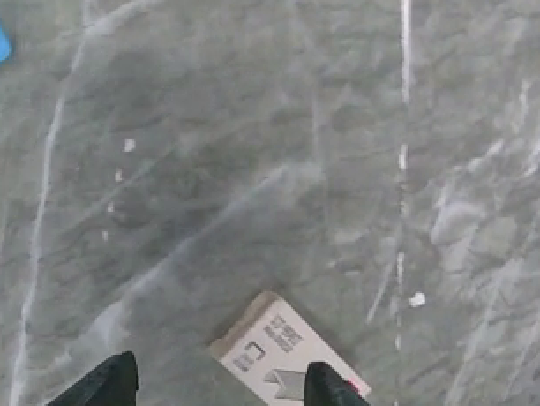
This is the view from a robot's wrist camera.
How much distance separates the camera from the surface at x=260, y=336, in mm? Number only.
231

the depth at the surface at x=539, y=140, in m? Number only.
0.28

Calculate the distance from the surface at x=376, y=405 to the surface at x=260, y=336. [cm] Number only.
7

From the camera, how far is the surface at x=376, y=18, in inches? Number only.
10

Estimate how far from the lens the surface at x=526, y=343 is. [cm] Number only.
30

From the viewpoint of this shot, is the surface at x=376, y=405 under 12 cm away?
no

